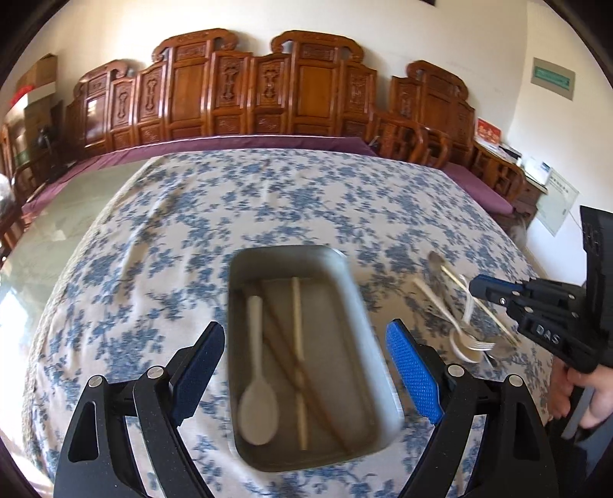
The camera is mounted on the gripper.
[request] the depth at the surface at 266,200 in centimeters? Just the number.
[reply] 41.5
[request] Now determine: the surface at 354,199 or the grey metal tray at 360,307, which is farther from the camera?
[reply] surface at 354,199
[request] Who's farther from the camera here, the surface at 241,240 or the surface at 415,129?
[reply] surface at 415,129
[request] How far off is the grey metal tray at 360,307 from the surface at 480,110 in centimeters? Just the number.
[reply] 194.3
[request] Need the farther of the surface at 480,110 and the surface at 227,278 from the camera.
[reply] surface at 480,110
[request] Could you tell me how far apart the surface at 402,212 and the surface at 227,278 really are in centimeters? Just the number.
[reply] 37.5
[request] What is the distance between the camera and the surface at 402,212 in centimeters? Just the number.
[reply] 44.5
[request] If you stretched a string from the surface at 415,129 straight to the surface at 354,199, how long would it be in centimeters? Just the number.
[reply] 57.9
